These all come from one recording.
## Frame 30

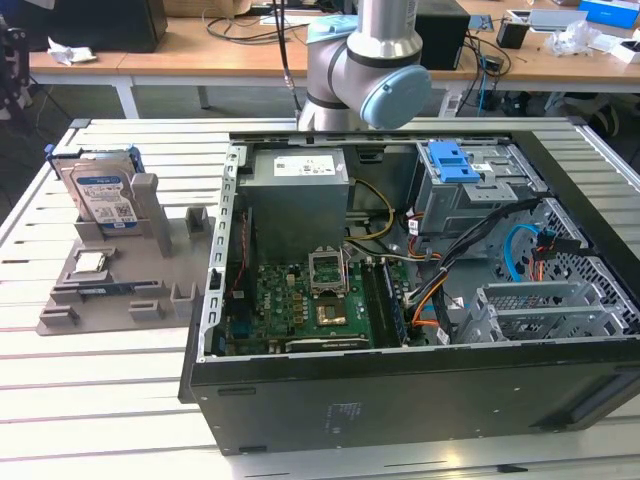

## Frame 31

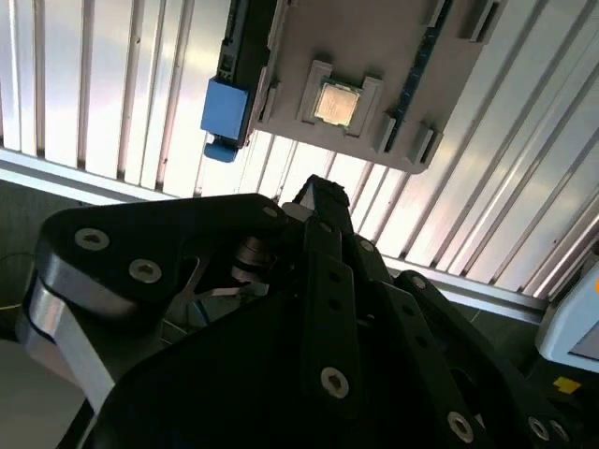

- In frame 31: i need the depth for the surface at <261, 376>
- Around 6.9 cm.
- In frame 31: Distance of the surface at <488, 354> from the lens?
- Around 10.1 cm.
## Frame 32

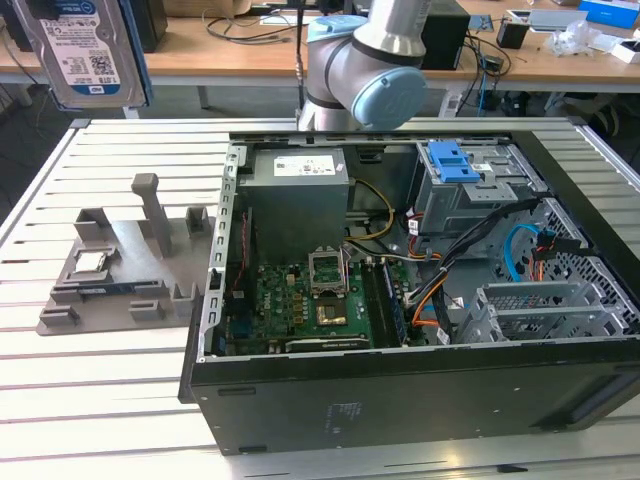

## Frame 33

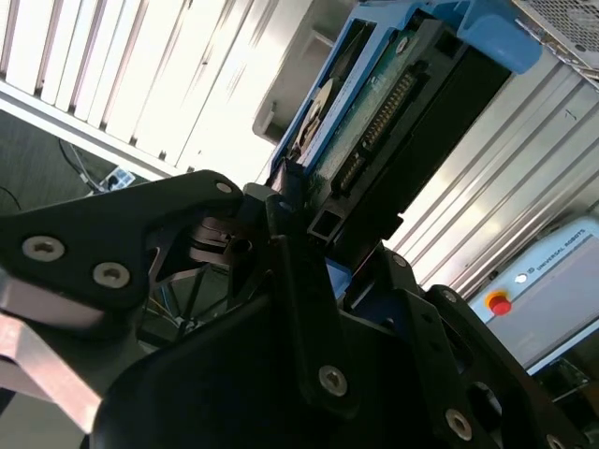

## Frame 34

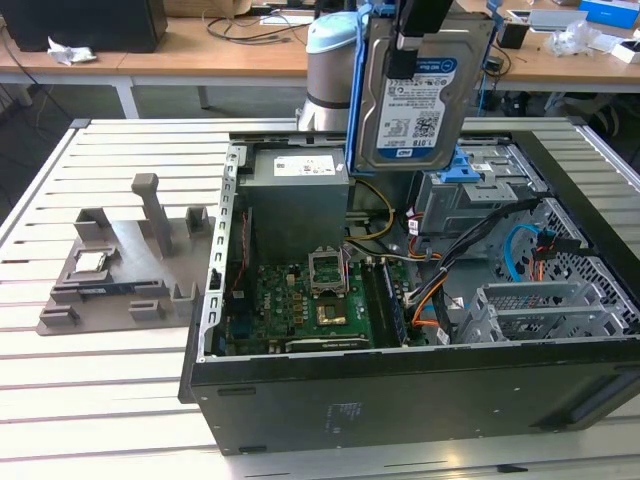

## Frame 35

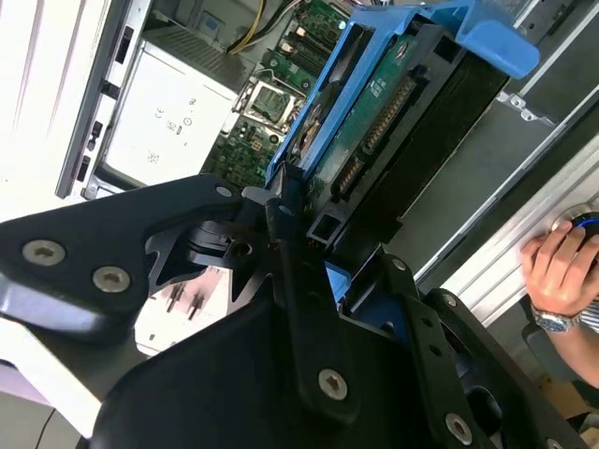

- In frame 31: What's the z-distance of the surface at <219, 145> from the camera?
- Around 20.0 cm.
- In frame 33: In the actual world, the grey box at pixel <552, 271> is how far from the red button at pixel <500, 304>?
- Around 9.1 cm.
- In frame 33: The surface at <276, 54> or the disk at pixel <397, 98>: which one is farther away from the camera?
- The surface at <276, 54>.
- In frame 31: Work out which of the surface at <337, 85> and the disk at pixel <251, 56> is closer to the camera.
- The disk at pixel <251, 56>.
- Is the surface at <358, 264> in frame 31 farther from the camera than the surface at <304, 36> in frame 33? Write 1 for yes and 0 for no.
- 0
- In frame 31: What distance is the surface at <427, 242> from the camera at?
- Around 41.9 cm.
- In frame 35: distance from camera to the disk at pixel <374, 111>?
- Around 11.7 cm.
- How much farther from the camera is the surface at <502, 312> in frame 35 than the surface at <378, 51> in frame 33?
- 50.3 cm.
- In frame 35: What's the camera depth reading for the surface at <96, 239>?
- Around 7.7 cm.
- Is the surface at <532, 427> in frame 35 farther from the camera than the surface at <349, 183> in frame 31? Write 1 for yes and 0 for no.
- 0
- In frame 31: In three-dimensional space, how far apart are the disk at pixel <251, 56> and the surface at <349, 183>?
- Around 22.0 cm.
